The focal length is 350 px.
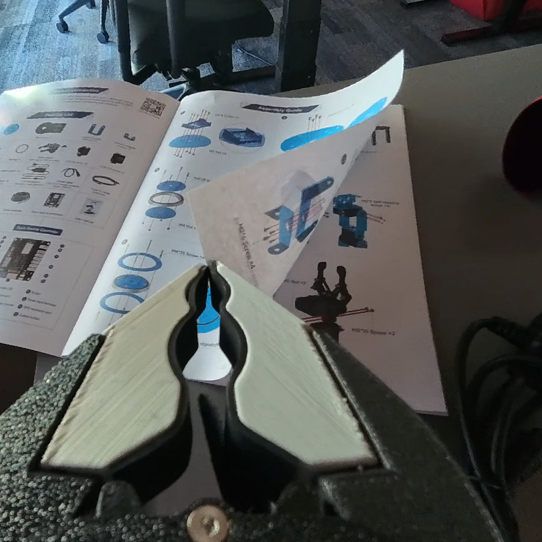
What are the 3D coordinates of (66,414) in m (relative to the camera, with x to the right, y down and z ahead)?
(-0.042, 0.030, 0.064)

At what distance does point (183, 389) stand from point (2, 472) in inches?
1.43

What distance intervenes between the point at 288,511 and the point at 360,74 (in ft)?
6.962

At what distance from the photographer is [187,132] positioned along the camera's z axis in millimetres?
329

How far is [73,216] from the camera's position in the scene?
0.258m

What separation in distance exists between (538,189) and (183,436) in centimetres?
30.5

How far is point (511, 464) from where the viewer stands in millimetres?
160

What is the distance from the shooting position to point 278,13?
2.312 metres

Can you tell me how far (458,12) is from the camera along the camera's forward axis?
7.527ft

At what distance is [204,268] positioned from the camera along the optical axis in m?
0.125

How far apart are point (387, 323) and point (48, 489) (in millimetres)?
196

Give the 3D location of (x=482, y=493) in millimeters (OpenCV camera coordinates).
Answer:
(83, 91, 153)

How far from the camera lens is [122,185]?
282mm

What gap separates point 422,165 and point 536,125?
71 millimetres

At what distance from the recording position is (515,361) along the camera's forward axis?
181 millimetres

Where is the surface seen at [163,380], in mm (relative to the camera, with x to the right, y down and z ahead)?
(-25, 25, 75)

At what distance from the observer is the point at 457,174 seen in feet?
0.991
